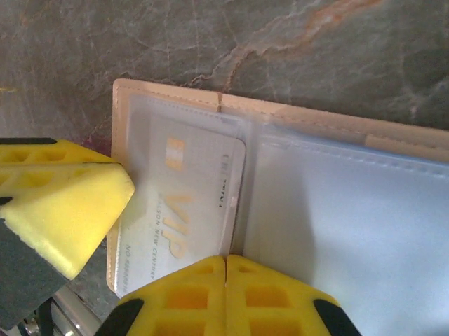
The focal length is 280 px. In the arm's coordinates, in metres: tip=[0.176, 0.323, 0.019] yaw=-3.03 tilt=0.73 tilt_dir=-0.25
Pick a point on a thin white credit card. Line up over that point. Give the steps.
Thin white credit card: at (178, 218)
Where the gripper would land: (228, 268)
Offset right in the picture ≈ -0.022 m
Offset up in the picture ≈ 0.013 m
Picture right, in the arm's axes = (cos(yaw), sin(yaw)) = (cos(-3.03), sin(-3.03)) = (-0.994, -0.111)
Picture up, in the arm's axes = (-sin(yaw), cos(yaw)) = (0.111, -0.994)
Move = offset right × picture right + offset up × picture up = -0.022 × (-0.994, -0.111) + 0.013 × (0.111, -0.994) = (0.023, -0.010) m
Target = tip + move = (0.176, 0.323) + (0.023, -0.010) = (0.199, 0.313) m
Length of the move = √(0.023² + (-0.010)²) = 0.025 m
Lined up before moving (within 0.02 m)? 0.025 ≥ 0.02, so no
